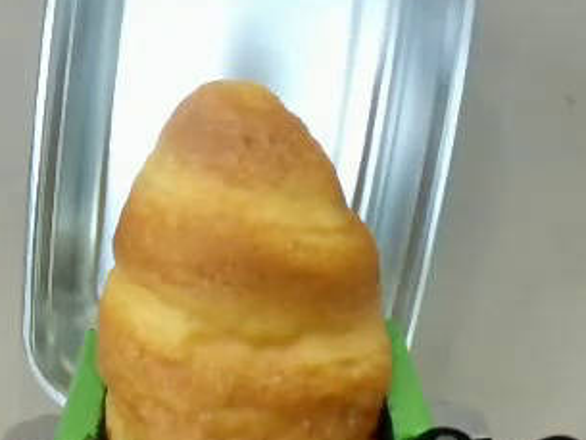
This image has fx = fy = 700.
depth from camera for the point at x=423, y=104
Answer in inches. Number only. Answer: 9.1
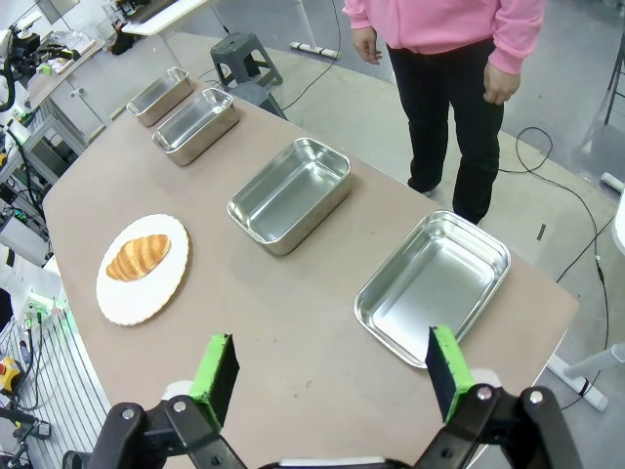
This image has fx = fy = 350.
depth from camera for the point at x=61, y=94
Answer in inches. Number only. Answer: 127.0
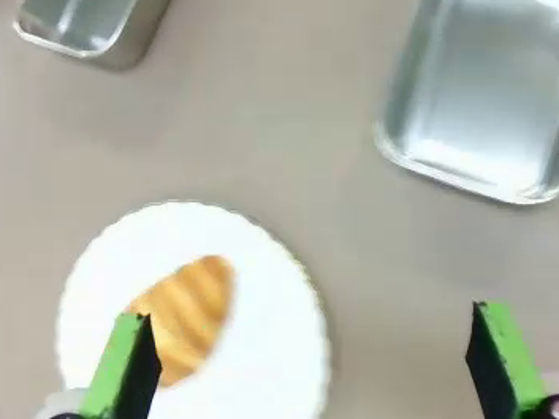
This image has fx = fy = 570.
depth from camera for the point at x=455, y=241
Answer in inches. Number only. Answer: 15.2
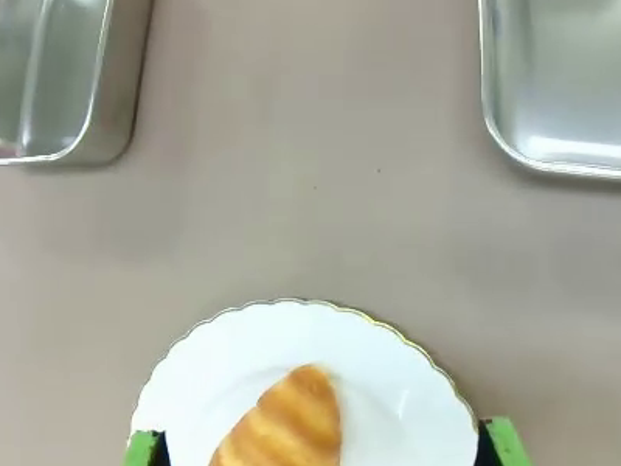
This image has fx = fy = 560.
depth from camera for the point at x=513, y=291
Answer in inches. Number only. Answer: 11.0
